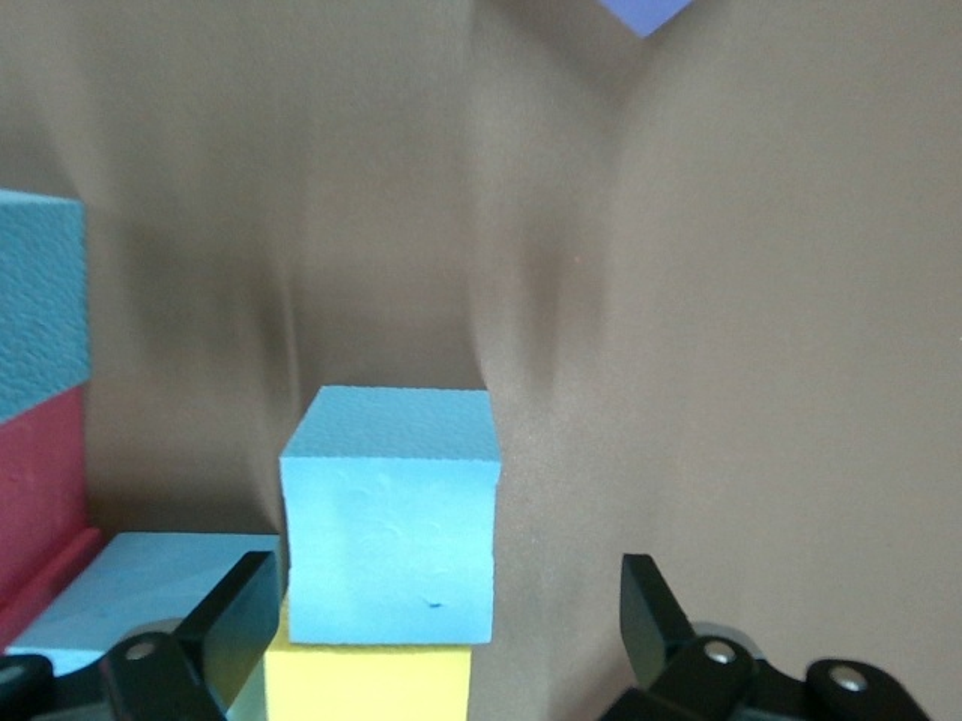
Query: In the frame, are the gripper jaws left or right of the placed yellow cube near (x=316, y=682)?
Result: right
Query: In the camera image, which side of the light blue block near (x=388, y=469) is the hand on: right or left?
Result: right
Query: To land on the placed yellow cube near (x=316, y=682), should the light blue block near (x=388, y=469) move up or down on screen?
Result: down
